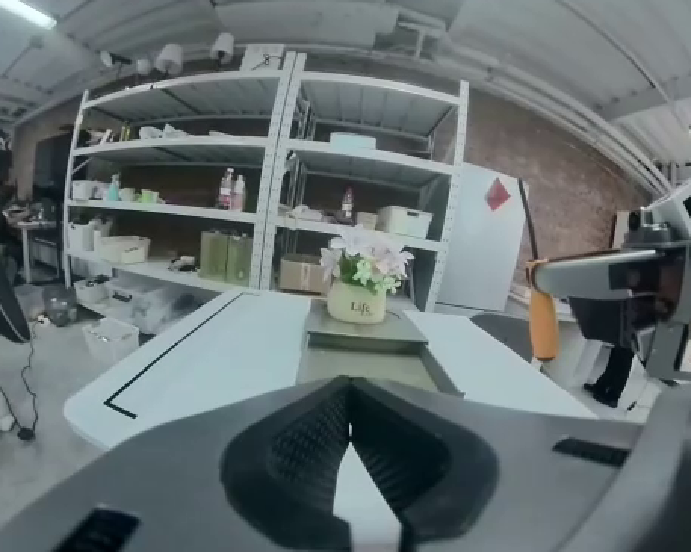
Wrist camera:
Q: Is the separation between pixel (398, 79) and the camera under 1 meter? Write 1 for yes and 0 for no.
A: 0
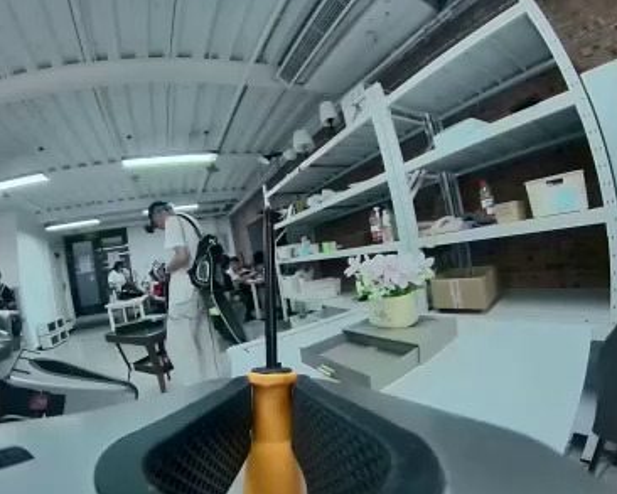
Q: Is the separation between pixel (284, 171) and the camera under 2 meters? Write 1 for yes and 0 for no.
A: 0
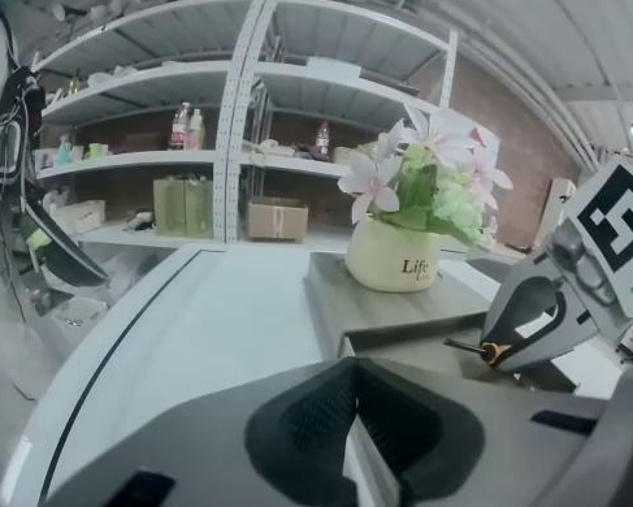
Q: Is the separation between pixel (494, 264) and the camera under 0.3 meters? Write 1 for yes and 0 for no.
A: 0
